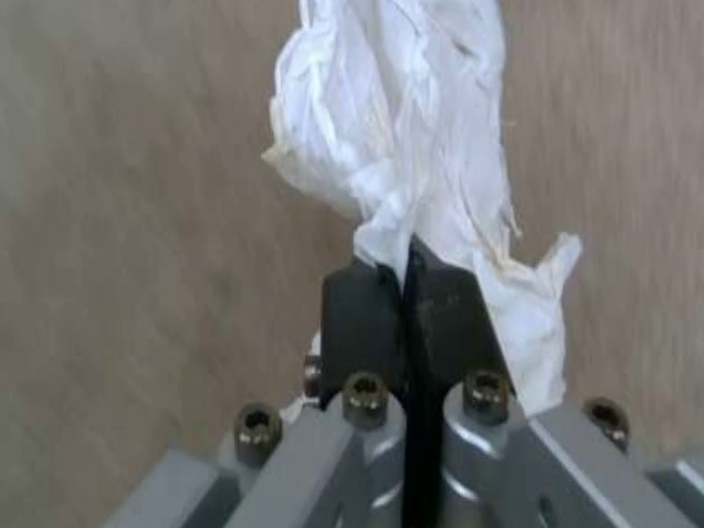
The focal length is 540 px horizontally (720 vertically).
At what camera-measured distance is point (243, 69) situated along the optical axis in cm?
17.2

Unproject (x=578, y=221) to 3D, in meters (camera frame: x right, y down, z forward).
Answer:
(0.076, -0.011, 0.181)

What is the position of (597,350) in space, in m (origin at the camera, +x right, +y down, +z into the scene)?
(0.079, 0.021, 0.173)

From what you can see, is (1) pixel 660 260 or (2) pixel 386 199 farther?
(1) pixel 660 260

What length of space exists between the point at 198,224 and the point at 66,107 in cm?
4.9

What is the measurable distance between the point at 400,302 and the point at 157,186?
0.278 ft

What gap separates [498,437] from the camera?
0.089m

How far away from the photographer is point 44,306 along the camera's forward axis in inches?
5.90

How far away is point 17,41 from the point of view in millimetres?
162

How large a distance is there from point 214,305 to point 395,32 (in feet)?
0.254

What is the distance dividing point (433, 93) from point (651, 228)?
0.100m

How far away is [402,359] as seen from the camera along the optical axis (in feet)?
0.343

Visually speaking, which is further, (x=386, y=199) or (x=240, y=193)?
(x=240, y=193)

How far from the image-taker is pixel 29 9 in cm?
16.5

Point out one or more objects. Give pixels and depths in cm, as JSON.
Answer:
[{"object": "white tissue", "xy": [402, 125], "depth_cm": 12.7}]

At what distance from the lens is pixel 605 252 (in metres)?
0.179

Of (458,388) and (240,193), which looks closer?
(458,388)

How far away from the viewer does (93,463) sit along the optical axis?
5.70 inches
